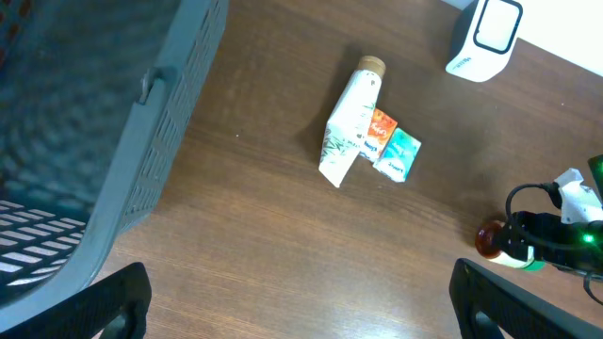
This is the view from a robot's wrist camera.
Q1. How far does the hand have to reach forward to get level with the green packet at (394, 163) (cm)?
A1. I'd say 37.3 cm.

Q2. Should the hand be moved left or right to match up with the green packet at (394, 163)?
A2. I'd say right.

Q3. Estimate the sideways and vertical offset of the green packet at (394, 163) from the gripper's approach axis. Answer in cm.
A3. Go 14.5 cm to the right and 13.3 cm down.

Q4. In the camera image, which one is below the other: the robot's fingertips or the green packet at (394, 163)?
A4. The robot's fingertips appear below the green packet at (394, 163) in the camera image.

